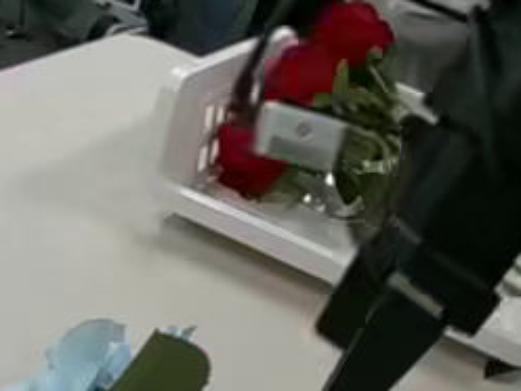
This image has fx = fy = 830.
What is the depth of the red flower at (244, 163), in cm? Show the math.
Real size ≈ 6.5 cm
Edges: (216, 135), (268, 187)
Size in pixels = √((268 - 216)² + (187 - 135)²) = 74 px
Distance = focal length × real size / size in pixels = 830 × 6.5 / 74 = 72.9 cm
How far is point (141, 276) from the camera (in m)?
0.617
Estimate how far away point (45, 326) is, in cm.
53.5
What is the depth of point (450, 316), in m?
0.353
